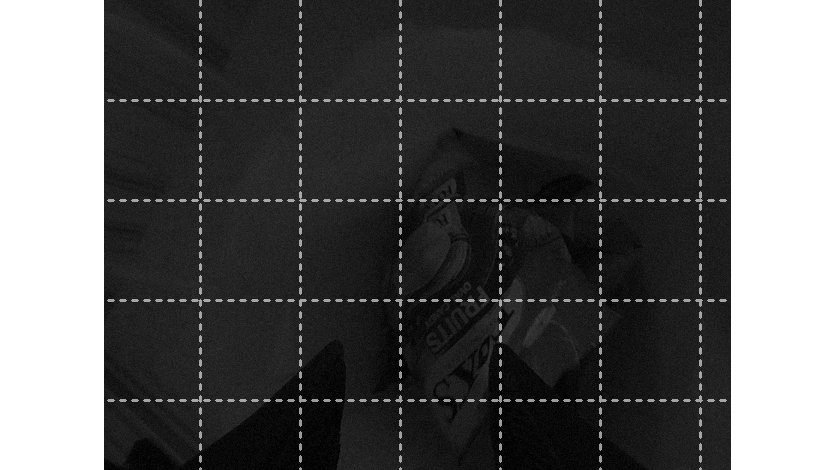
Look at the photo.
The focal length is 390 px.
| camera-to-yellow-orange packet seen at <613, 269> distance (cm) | 25 |
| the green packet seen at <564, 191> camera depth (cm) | 26 |
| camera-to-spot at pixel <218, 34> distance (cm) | 58 |
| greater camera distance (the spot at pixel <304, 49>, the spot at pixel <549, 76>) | spot at pixel <304, 49> |
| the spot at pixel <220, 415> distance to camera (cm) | 45 |
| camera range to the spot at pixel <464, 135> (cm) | 24 |
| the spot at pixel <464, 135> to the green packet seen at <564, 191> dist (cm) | 8 |
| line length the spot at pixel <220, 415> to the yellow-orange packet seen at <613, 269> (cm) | 45 |
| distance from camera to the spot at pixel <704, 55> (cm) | 34 |
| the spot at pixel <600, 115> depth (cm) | 17 |
